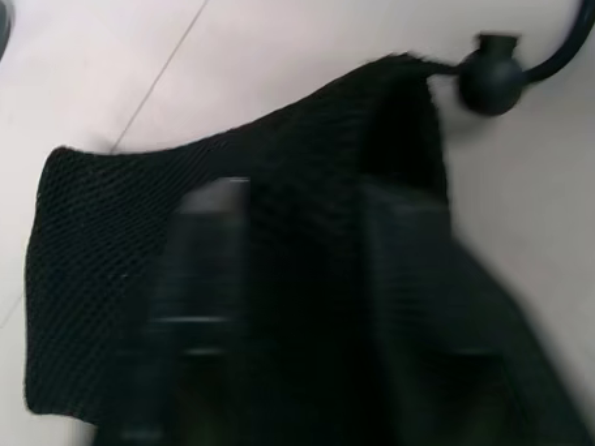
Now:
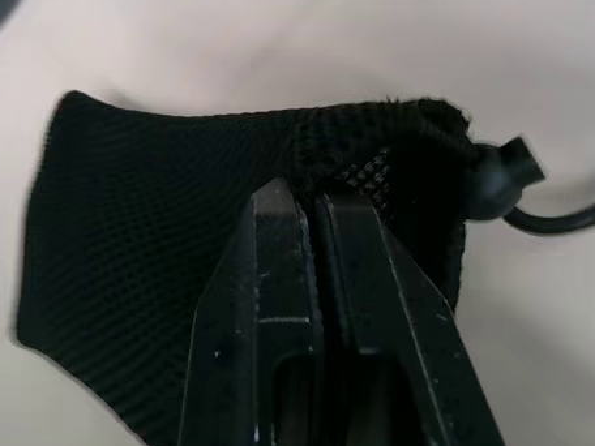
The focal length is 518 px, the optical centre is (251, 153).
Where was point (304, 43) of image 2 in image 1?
[213, 42]
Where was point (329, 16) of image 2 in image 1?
[231, 16]
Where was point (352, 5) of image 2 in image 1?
[247, 3]
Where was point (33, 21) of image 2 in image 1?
[17, 70]
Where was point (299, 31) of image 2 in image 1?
[209, 34]
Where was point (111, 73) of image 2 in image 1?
[74, 100]
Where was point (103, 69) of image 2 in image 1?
[68, 98]
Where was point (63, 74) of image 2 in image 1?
[40, 109]
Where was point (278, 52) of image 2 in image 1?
[194, 54]
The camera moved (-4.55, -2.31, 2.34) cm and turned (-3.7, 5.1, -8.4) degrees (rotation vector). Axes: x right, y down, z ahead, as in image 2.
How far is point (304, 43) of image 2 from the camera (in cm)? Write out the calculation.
In image 1: (213, 42)
Lens distortion: small
Without the rotation = (213, 42) rotated by (3.7, -5.1, 8.4) degrees = (185, -3)
Disparity in x = 185 - 304 = -119 px
Pixels from centre = 185 - 251 = -66 px
Depth = (focal length * move right - pixels from centre * move ahead) / disparity = (518 * (-4.55) - (-66) * 2.34) / (-119) = (-2356.9 - (-154.44)) / (-119) = -2202.46 / (-119) = 18.5 cm
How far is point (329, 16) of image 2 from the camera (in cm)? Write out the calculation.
In image 1: (231, 16)
Lens distortion: small
Without the rotation = (231, 16) rotated by (3.7, -5.1, 8.4) degrees = (207, -26)
Disparity in x = 207 - 329 = -122 px
Pixels from centre = 207 - 251 = -44 px
Depth = (focal length * move right - pixels from centre * move ahead) / disparity = (518 * (-4.55) - (-44) * 2.34) / (-122) = (-2356.9 - (-102.96)) / (-122) = -2253.94 / (-122) = 18.5 cm
